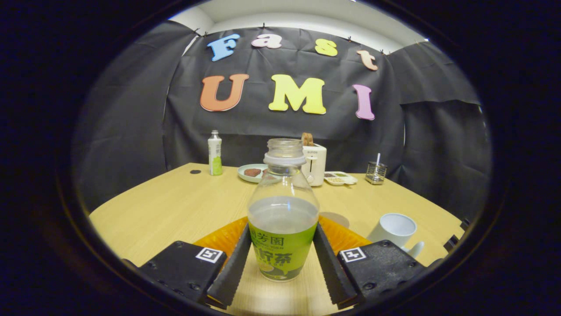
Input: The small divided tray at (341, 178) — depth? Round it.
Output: 60 centimetres.
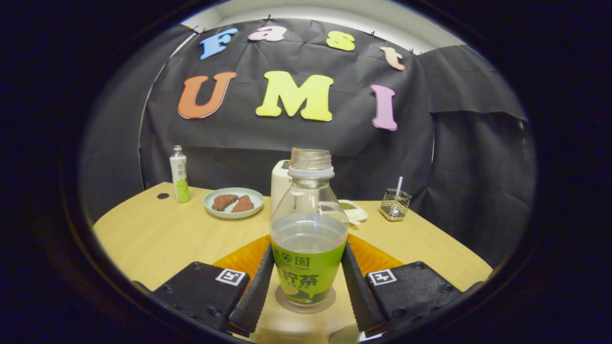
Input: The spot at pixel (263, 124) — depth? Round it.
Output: 61 centimetres.
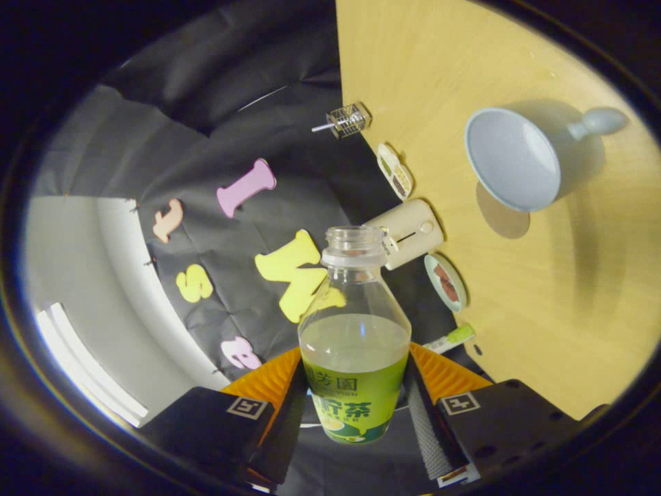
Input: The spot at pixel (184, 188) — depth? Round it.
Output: 95 centimetres.
